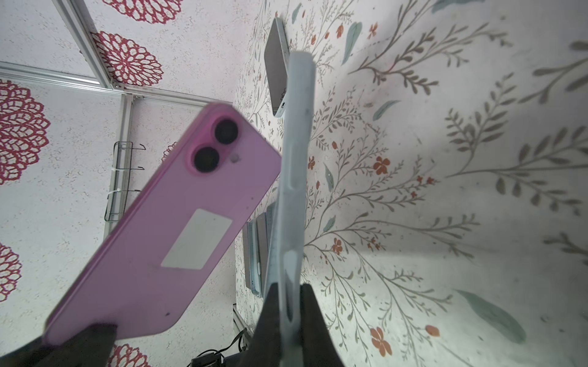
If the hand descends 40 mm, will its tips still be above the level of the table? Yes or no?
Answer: Yes
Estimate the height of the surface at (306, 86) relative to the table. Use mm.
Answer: 85 mm
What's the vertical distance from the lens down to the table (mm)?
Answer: 127 mm
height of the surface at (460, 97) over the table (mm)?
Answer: 0 mm
